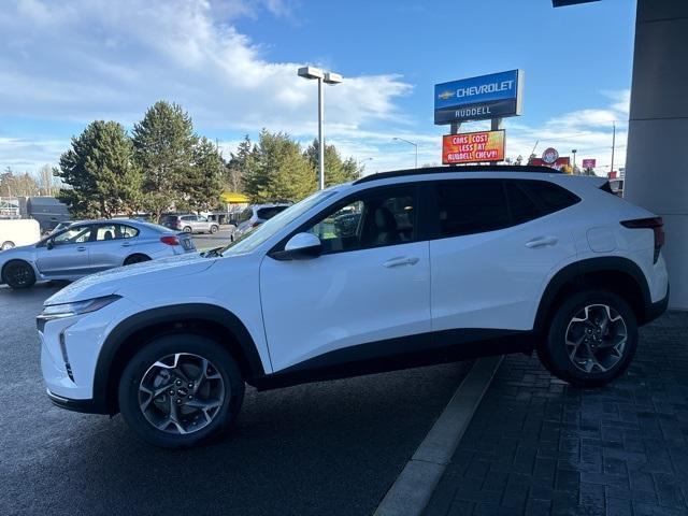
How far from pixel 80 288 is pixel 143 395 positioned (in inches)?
34.6

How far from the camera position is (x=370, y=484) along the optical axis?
10.0 feet

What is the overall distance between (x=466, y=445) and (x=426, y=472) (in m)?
0.42

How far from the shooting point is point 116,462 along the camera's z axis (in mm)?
3408

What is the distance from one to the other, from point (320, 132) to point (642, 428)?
57.7 feet

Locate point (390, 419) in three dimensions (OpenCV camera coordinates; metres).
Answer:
(0.36, 1.24, 3.94)

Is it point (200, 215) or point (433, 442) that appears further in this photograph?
point (200, 215)

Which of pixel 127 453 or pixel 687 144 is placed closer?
pixel 127 453

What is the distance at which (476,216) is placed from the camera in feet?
13.1

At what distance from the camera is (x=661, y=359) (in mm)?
4848

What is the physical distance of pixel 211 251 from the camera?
4340 millimetres

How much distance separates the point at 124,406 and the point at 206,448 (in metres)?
0.62

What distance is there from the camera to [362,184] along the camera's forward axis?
13.0ft

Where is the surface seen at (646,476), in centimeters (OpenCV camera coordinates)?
(172, 124, 293)

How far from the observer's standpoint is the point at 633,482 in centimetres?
288

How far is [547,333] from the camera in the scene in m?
4.19

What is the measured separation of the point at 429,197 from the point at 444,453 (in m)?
1.83

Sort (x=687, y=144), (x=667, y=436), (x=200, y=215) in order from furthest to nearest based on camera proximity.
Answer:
(x=200, y=215) > (x=687, y=144) > (x=667, y=436)

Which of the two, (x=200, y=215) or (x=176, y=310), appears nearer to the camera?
(x=176, y=310)

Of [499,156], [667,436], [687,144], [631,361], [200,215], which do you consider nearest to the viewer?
[667,436]

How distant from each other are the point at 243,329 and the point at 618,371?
3121 mm

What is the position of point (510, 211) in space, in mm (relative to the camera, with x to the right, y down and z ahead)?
(1314, -370, 4082)

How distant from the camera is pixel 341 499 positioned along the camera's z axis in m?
2.91
